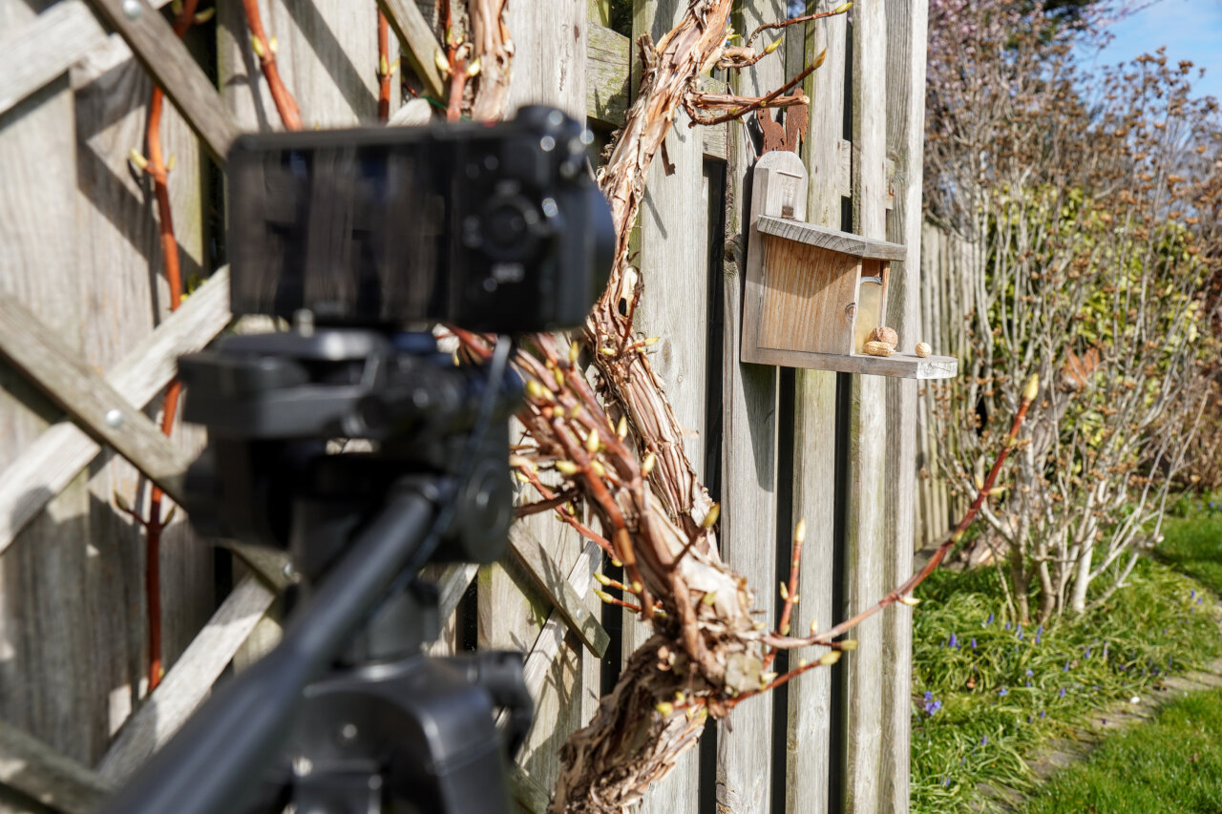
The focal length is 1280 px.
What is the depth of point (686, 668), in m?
0.533
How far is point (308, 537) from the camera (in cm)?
38.1
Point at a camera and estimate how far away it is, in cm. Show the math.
Pixel: (423, 224)
Edge pixels: (232, 224), (610, 224)
Span in pixels = 610 - 232 = 378 px
Actual span ≈ 11.5 cm
Distance from the camera = focal length * actual span / span in pixels = 1280 * 11.5 / 378 = 38.9 cm
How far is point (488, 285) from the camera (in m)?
0.386
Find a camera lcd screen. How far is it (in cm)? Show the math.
Pixel: (340, 227)
Edge pixels: (232, 216), (445, 238)
Span in pixels = sqrt((445 - 232)^2 + (238 - 216)^2) = 214 px
Actual span ≈ 6.5 cm
Distance from the camera = focal length * actual span / span in pixels = 1280 * 6.5 / 214 = 38.9 cm
